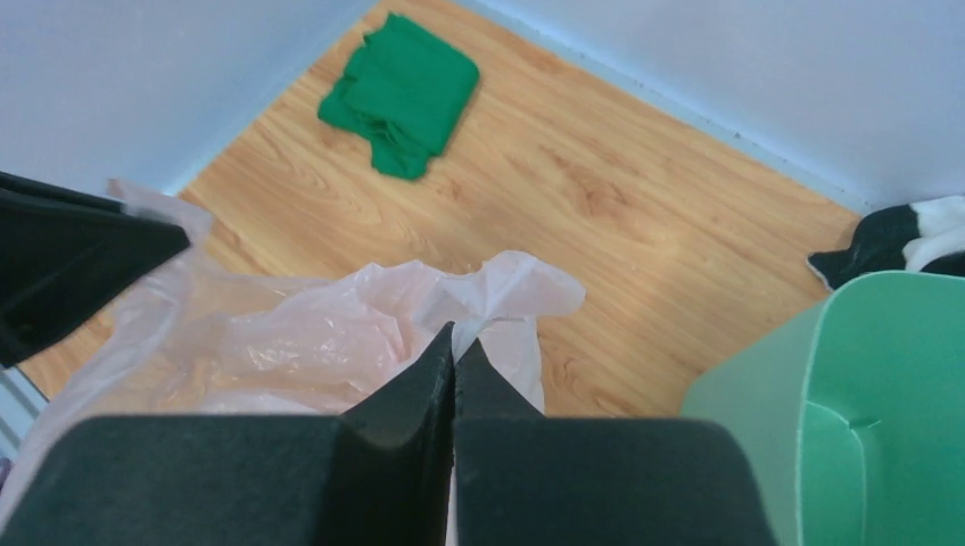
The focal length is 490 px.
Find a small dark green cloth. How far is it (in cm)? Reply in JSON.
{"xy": [396, 99], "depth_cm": 59.4}
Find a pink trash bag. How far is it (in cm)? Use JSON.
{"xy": [229, 344], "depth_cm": 28.2}
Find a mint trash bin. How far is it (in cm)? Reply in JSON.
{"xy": [835, 400], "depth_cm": 45.9}
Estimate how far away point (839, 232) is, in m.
0.539
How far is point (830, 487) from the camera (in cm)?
45.1
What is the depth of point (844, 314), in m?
0.311
